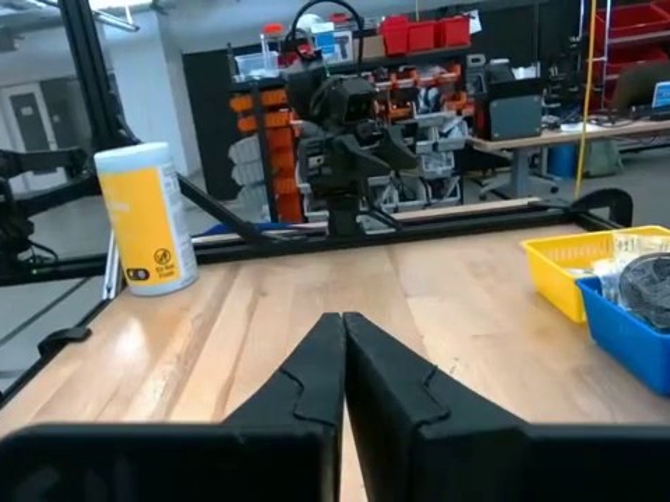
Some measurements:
### What's the z-distance of the surface at (99, 385) from the camera, in metres? Digits only.
0.435

### What's the z-distance of the surface at (426, 53) from the camera, in metres? Digits only.
2.202

### What's the z-distance of the surface at (275, 318) from the camera, in metres? Digits only.
0.540

### What's the z-distance of the surface at (158, 244) from the camera, in metres? Digits only.
0.625

### What's the z-distance of the surface at (451, 324) from the camera, in metres? Digits only.
0.491

### What's the z-distance of the surface at (274, 137) from the camera, in metres? Digits only.
2.740

